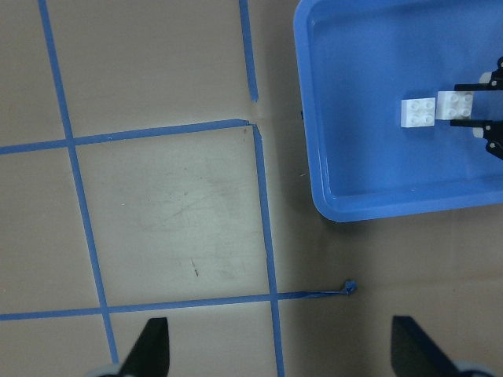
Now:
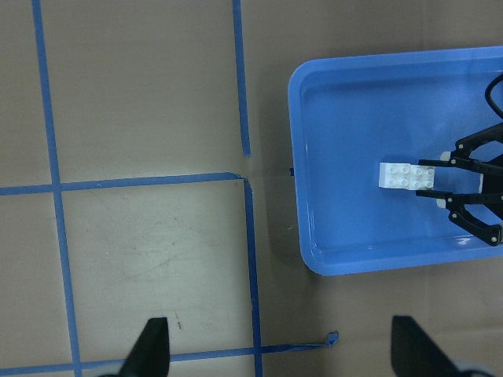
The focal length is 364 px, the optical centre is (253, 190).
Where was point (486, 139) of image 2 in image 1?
moved
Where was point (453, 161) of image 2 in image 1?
moved
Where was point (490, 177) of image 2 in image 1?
moved
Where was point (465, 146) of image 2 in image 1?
moved
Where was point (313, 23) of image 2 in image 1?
out of view
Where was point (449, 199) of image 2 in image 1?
moved
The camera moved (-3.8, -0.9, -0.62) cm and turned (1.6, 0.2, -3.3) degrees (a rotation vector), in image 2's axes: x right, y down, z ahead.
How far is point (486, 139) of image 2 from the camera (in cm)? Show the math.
Same point in image 1: it moved, so can't triangulate
Depth by eye: about 40.5 cm
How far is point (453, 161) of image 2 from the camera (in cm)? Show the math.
Same point in image 1: it moved, so can't triangulate
Depth by eye: about 43.0 cm
